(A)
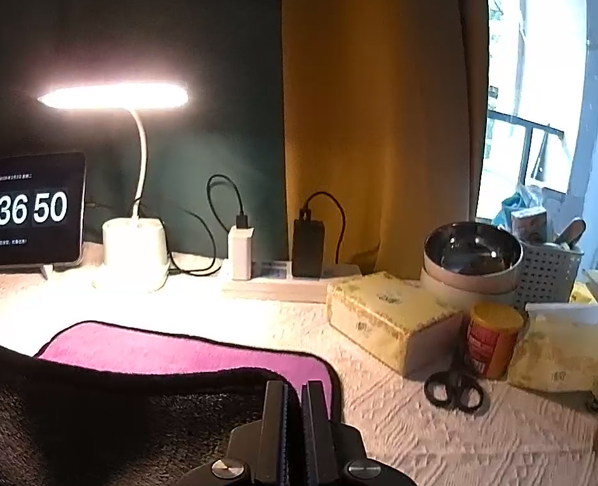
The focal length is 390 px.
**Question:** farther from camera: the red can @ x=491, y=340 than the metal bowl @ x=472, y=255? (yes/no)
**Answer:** no

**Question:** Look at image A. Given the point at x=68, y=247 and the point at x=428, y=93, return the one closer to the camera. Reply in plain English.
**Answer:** Of the point at x=428, y=93 and the point at x=68, y=247, the one nearer the lens is the point at x=428, y=93.

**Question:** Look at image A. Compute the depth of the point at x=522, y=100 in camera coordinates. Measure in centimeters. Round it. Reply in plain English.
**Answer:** The point at x=522, y=100 sits 201 cm from the camera.

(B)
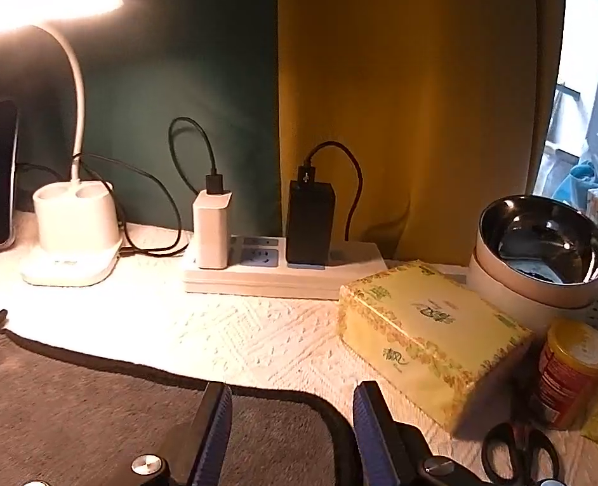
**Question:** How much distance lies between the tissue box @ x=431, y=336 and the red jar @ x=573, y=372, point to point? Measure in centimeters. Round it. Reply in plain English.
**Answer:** A string stretched from the tissue box @ x=431, y=336 to the red jar @ x=573, y=372 would measure 11 cm.

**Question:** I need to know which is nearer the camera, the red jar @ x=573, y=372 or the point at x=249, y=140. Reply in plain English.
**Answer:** Looking at the red jar @ x=573, y=372 and the point at x=249, y=140, what sits nearer the lens is the red jar @ x=573, y=372.

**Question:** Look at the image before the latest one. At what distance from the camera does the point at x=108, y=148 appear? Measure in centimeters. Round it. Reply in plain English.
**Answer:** The estimated depth of the point at x=108, y=148 from the camera is 54 cm.

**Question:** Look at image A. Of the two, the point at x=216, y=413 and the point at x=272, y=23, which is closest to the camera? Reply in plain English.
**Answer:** From the camera's viewpoint, the closer of the point at x=216, y=413 and the point at x=272, y=23 is the point at x=216, y=413.

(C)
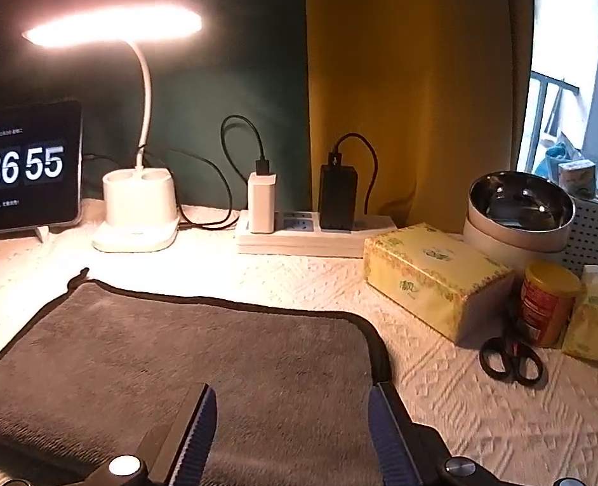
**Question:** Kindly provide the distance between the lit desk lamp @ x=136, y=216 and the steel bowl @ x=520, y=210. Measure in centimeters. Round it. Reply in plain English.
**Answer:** The straight-line distance between the lit desk lamp @ x=136, y=216 and the steel bowl @ x=520, y=210 is 45 cm.

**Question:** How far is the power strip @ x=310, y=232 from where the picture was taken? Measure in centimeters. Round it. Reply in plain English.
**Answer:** The camera is separated from the power strip @ x=310, y=232 by 44 cm.

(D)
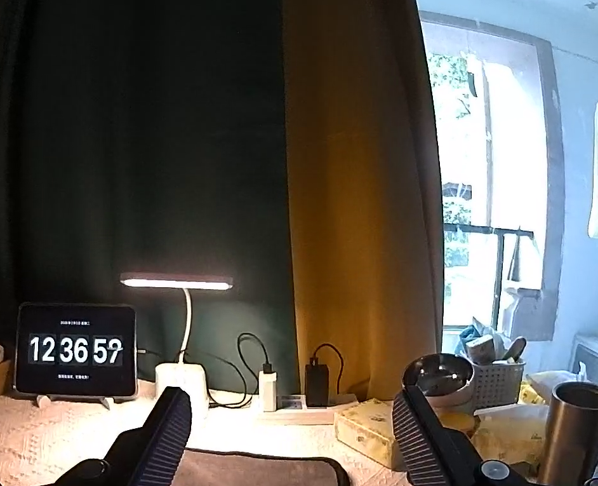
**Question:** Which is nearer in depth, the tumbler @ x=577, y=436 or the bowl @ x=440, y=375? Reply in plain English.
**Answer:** The nearer to the camera, of the tumbler @ x=577, y=436 and the bowl @ x=440, y=375, is the tumbler.

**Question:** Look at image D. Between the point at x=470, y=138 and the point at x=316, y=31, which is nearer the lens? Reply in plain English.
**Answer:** From the camera's viewpoint, the closer of the point at x=316, y=31 and the point at x=470, y=138 is the point at x=316, y=31.

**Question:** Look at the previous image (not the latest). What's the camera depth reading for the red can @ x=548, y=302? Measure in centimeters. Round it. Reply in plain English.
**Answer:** Looking through the camera, the red can @ x=548, y=302 is about 29 cm away.

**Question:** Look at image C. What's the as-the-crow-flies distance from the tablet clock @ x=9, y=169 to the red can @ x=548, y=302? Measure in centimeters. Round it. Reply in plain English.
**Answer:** The red can @ x=548, y=302 lies at a distance from the tablet clock @ x=9, y=169 of about 65 cm.

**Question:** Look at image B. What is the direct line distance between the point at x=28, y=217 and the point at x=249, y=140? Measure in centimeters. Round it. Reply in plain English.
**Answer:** Measured point to point, the point at x=28, y=217 and the point at x=249, y=140 are 31 cm apart.

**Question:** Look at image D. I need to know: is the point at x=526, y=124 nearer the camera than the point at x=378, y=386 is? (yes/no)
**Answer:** no

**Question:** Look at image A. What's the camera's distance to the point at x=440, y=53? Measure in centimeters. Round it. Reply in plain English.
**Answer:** Seen from the camera, the point at x=440, y=53 lies at a depth of 42 cm.

